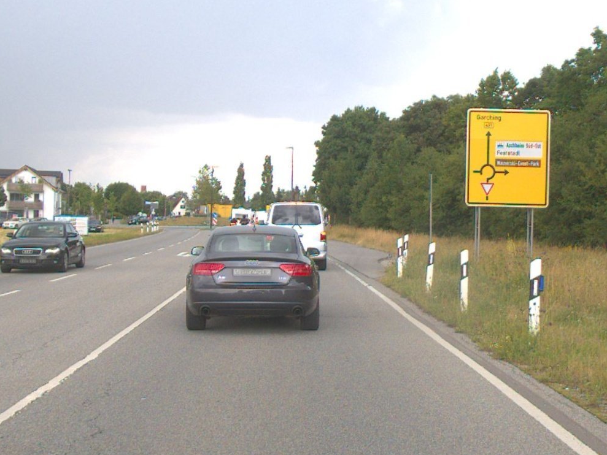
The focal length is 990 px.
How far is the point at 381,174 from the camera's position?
251 feet

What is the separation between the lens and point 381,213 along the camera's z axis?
250ft

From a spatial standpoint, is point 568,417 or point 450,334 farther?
point 450,334

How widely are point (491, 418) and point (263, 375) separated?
107 inches

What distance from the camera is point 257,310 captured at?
41.5 ft

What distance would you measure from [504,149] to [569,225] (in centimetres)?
1277

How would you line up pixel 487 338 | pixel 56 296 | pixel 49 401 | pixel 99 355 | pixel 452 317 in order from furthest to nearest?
pixel 56 296 → pixel 452 317 → pixel 487 338 → pixel 99 355 → pixel 49 401

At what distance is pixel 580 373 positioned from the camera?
9.66 meters

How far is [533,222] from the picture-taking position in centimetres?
4615

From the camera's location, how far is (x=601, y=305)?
662 inches

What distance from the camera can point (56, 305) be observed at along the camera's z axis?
17.7 metres

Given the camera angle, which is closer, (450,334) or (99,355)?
(99,355)

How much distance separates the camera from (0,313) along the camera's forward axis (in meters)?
16.2

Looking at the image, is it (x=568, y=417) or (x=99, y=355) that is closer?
(x=568, y=417)

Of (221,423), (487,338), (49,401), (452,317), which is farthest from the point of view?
(452,317)

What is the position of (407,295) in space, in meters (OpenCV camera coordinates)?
(2.07, 1.30, 19.79)

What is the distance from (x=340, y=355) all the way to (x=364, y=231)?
61.3 meters

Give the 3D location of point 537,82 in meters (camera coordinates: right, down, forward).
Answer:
(18.35, -10.80, 76.81)

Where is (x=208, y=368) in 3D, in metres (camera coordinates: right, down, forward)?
(-0.96, 1.37, 10.08)

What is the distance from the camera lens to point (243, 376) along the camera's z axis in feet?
31.2

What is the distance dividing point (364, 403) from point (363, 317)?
7456 mm

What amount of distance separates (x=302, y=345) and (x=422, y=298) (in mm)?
6389

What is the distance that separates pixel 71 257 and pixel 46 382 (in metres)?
20.3
